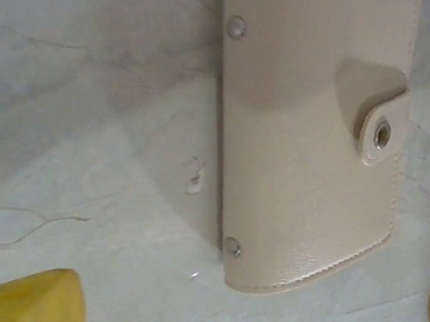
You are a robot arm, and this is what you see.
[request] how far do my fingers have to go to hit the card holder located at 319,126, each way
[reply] Right: 2.1 cm, then up: 0.2 cm, then forward: 6.7 cm
